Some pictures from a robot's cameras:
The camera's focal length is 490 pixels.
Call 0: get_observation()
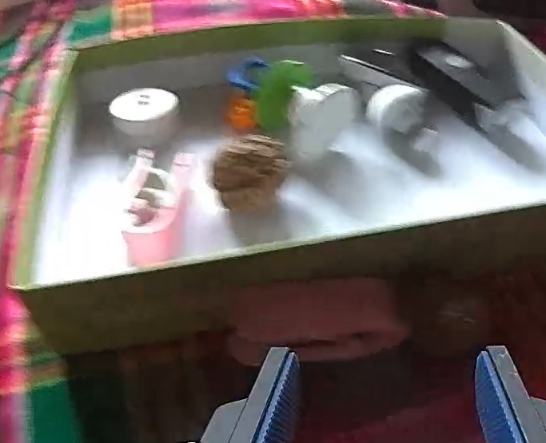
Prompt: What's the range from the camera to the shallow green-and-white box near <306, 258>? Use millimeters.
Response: 136 mm

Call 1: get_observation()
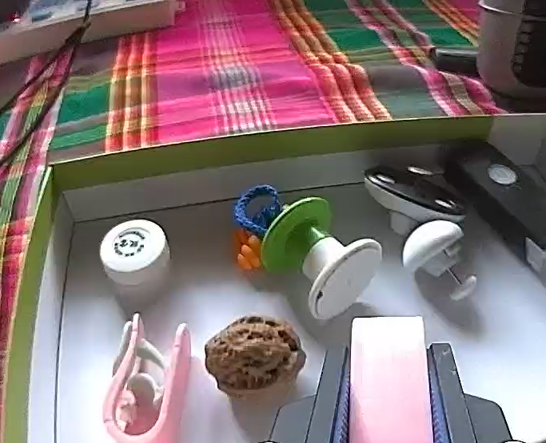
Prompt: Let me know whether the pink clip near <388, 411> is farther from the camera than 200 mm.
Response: no

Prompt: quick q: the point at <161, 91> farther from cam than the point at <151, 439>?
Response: yes

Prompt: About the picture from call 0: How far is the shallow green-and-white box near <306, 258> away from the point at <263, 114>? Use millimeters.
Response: 93 mm

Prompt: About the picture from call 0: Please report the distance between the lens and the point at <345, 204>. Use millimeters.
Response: 193 mm

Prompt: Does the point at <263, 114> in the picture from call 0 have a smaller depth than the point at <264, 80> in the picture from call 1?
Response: yes

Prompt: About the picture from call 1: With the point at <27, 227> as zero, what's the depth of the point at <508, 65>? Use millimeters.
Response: 41 mm

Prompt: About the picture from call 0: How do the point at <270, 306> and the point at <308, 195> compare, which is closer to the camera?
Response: the point at <270, 306>

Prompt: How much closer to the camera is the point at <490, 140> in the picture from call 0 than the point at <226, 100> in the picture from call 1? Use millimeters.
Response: 59 mm

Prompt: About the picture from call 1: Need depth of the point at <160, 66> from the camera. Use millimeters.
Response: 316 mm

